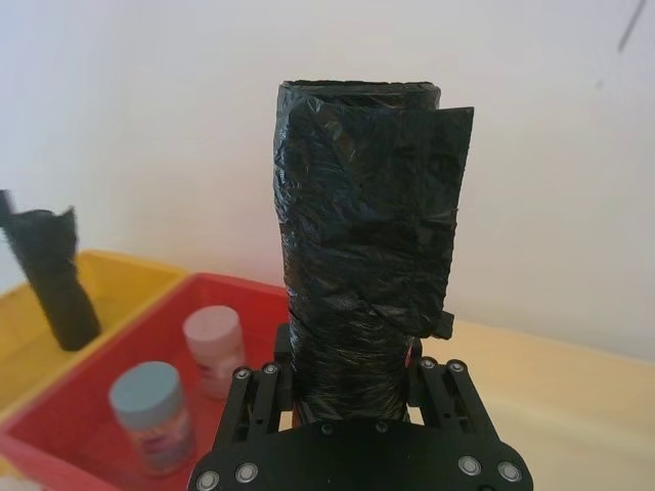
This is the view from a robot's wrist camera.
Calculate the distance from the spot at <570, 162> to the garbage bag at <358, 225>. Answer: about 26.3 cm
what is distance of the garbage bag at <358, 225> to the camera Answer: about 9.8 cm
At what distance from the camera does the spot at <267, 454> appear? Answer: about 10.5 cm
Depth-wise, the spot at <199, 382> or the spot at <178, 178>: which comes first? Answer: the spot at <199, 382>
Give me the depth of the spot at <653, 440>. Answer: about 29.6 cm
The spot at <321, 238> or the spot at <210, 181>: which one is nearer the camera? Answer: the spot at <321, 238>
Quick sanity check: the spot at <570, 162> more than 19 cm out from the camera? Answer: yes
